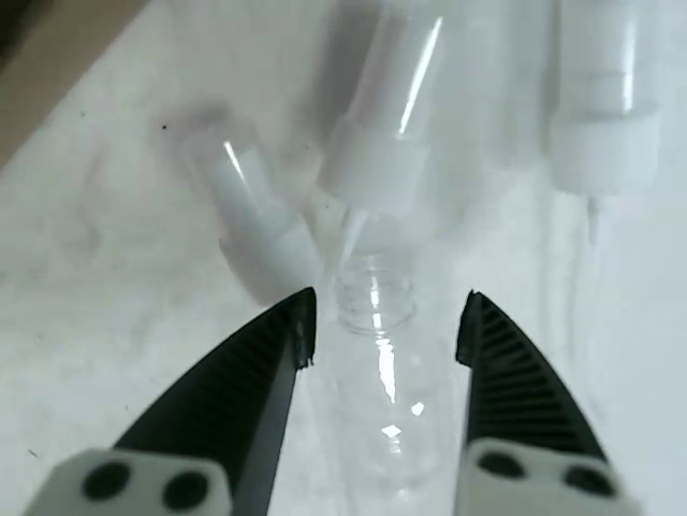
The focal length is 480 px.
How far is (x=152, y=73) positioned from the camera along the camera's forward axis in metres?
0.118

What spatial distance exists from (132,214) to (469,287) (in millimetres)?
97

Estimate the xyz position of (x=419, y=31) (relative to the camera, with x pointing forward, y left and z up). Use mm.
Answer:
(115, -15, 53)

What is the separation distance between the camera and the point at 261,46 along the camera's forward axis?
116 mm

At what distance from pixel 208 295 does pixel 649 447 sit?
16.1 centimetres

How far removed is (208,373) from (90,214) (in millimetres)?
62

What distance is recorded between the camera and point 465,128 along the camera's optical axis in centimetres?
12.6

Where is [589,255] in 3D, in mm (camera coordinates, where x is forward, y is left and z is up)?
(138, -67, 1)

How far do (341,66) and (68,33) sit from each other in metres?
0.064

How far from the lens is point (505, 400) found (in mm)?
94

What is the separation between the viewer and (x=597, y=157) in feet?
0.365

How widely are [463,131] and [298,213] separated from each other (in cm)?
4.9

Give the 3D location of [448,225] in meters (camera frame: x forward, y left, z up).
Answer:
(0.137, -0.027, 0.009)

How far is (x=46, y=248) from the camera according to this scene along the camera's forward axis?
13.5 centimetres

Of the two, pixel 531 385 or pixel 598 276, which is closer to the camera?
pixel 531 385

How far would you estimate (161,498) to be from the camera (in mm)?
70

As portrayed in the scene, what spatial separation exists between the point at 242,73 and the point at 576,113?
80 millimetres

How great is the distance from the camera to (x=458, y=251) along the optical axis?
0.139 metres

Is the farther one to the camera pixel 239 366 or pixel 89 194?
pixel 89 194

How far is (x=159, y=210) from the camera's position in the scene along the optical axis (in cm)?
13.2

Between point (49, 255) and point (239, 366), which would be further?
point (49, 255)
